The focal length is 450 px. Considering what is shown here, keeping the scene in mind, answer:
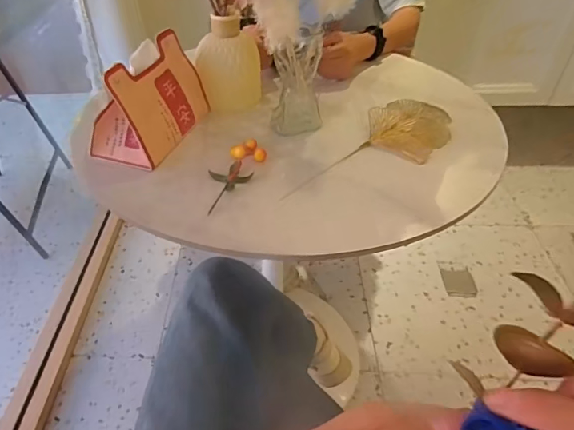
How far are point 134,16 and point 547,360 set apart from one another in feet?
4.638

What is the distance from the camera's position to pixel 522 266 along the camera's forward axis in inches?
60.78

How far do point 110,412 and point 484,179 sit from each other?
982 mm

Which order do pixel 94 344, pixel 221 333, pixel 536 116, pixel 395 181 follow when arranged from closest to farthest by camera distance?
pixel 221 333 → pixel 395 181 → pixel 94 344 → pixel 536 116

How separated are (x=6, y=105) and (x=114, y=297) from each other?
3.873ft

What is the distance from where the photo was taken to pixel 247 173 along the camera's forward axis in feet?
2.072

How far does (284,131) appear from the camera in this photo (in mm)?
723

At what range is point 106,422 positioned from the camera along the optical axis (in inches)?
41.21

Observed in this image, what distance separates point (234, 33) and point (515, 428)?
0.717 meters

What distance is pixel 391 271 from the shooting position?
1500 mm

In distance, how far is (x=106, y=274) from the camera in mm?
1409

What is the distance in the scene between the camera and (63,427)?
1.019 m

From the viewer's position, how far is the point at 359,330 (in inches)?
52.40

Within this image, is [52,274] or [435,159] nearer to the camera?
[435,159]

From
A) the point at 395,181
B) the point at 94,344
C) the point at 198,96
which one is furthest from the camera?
the point at 94,344

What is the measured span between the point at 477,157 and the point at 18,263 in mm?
1429

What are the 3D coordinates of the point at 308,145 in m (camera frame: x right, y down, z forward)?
(0.029, -0.104, 0.703)

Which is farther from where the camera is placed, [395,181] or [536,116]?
[536,116]

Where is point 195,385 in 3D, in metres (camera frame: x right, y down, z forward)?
(-0.103, 0.193, 0.492)

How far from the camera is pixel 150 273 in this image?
4.709ft

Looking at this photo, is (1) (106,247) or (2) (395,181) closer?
(2) (395,181)

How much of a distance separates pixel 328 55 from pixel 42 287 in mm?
1143

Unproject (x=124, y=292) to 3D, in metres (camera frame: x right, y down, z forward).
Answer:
(-0.515, 0.247, 1.361)
